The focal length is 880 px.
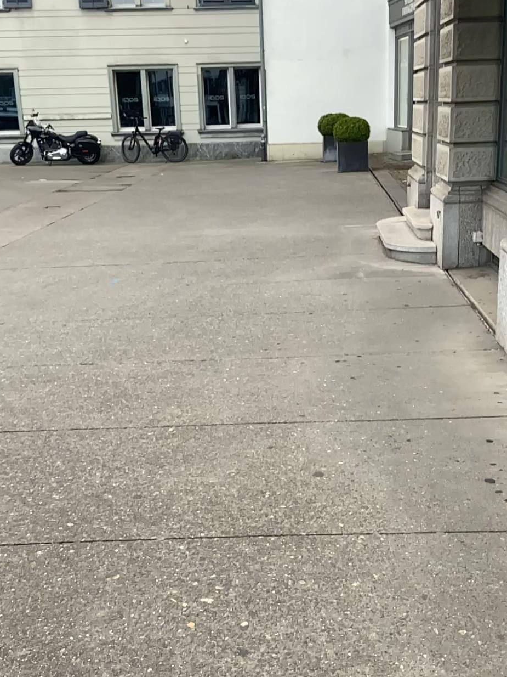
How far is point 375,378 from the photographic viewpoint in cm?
486

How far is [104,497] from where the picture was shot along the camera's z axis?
350cm

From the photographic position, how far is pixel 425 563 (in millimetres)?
2885

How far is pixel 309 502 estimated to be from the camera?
336 cm

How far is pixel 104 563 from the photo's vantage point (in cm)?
299

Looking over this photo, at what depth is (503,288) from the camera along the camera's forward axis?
4688 millimetres

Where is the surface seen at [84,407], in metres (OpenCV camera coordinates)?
(-0.87, 0.36, 4.52)

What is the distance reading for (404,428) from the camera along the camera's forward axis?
4.08 meters

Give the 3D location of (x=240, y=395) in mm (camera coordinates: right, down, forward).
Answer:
(-69, 303, 4654)

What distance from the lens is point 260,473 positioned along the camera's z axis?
3644 millimetres

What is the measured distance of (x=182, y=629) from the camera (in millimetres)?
2582

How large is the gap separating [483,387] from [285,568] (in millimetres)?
2149

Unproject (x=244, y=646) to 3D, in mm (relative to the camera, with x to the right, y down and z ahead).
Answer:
(-26, 880, 2488)
